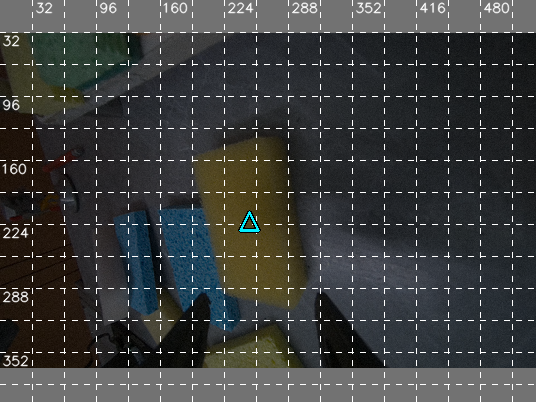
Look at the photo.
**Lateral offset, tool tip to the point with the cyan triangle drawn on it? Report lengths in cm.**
The horizontal offset in the image from the tool tip to the point with the cyan triangle drawn on it is 0.7 centimetres left.

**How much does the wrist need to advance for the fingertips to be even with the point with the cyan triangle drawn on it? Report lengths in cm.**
The axial distance from the jaws to the point with the cyan triangle drawn on it is 4.8 centimetres.

